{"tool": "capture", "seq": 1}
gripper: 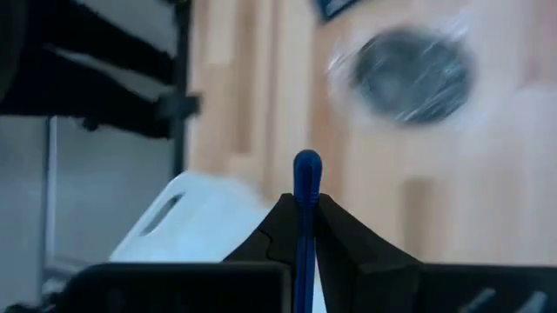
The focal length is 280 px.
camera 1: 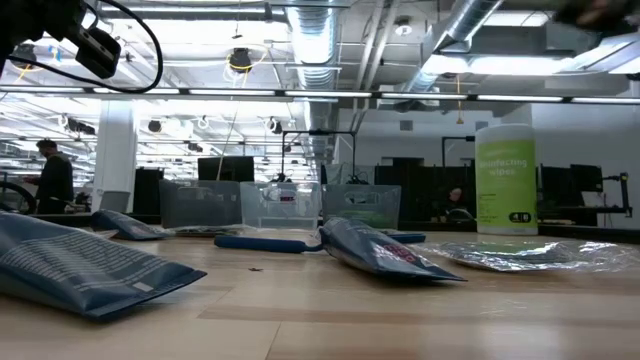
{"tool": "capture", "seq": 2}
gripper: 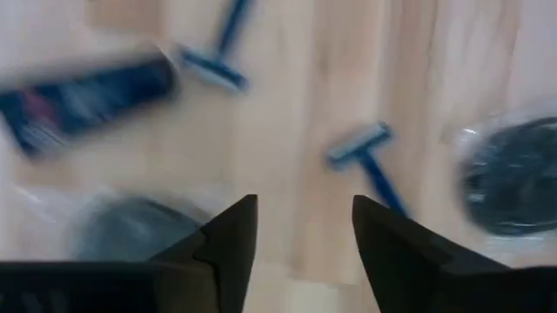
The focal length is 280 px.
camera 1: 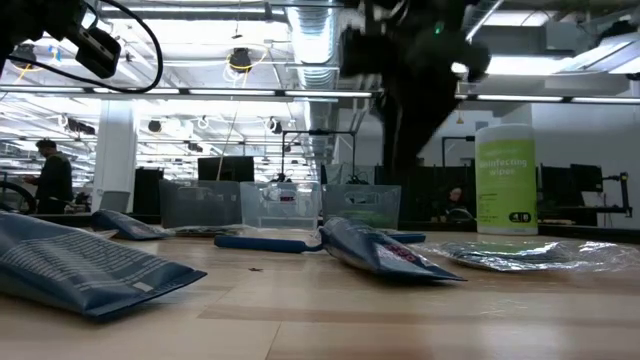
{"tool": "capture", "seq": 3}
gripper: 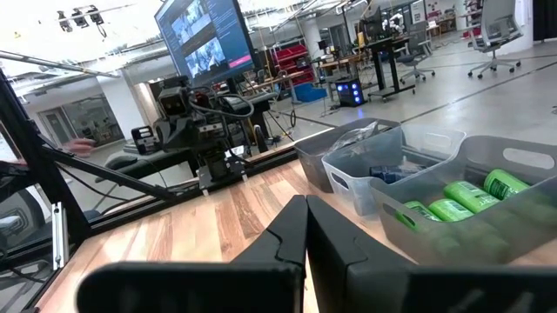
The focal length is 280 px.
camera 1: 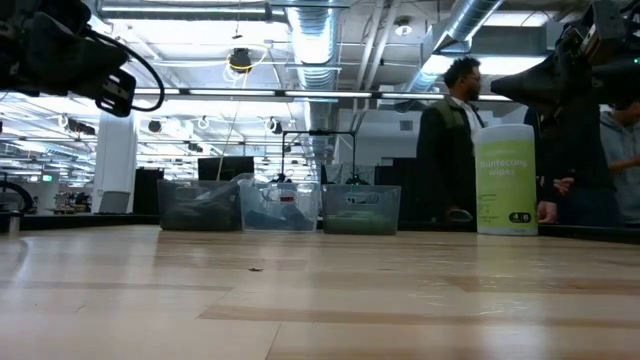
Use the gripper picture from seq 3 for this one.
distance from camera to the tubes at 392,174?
0.474 metres.
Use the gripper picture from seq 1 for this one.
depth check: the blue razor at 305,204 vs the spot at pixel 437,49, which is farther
The spot at pixel 437,49.
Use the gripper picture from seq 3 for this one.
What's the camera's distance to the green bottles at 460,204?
0.359 metres.
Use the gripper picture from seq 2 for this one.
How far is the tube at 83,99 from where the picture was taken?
0.149 metres.
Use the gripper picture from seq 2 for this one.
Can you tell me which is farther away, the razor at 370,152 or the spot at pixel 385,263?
The razor at 370,152.
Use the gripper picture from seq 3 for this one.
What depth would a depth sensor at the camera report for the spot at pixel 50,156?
0.630 metres.
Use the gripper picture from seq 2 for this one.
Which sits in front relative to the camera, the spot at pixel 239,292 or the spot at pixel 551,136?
The spot at pixel 239,292.
